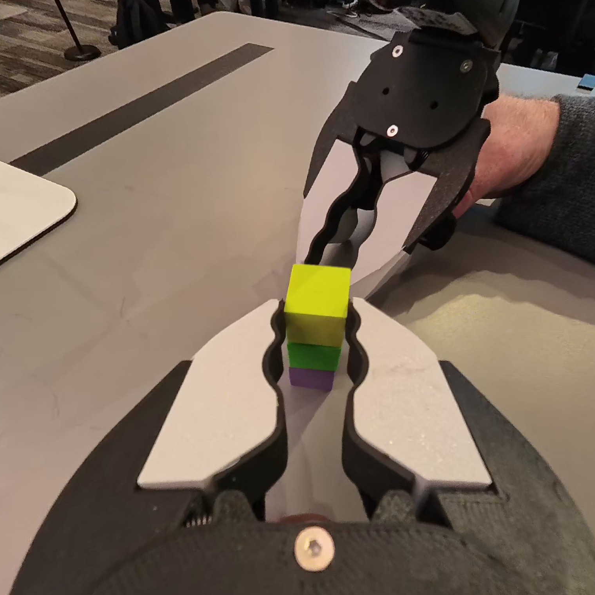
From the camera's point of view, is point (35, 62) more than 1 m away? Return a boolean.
True
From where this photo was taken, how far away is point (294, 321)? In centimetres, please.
12.9 cm
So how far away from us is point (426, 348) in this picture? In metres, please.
0.094 m
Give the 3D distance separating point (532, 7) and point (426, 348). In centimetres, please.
194.9 cm
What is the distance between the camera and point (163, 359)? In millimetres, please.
198 mm
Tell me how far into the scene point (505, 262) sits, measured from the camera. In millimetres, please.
240 mm
